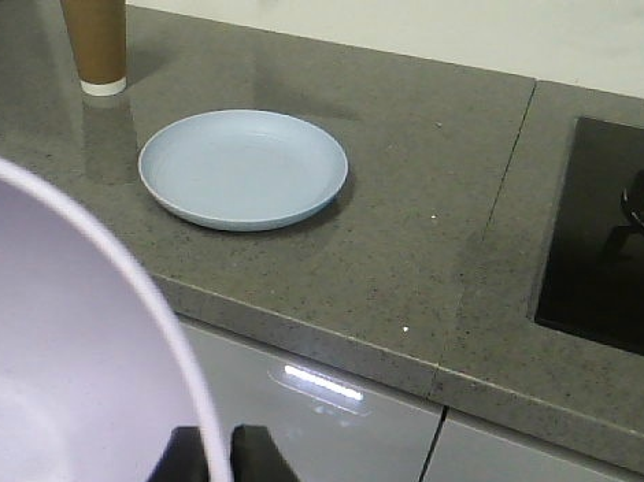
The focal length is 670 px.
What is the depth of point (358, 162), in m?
0.775
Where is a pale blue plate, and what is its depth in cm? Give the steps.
Location: (230, 170)
Edges: (140, 170), (347, 170)
Apparent size = 347 - 140 = 207 px
Real size ≈ 21.8 cm
Depth = focal length · real size / apparent size = 670 · 21.8 / 207 = 70.6 cm
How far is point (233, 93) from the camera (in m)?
0.903
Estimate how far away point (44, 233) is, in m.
0.132
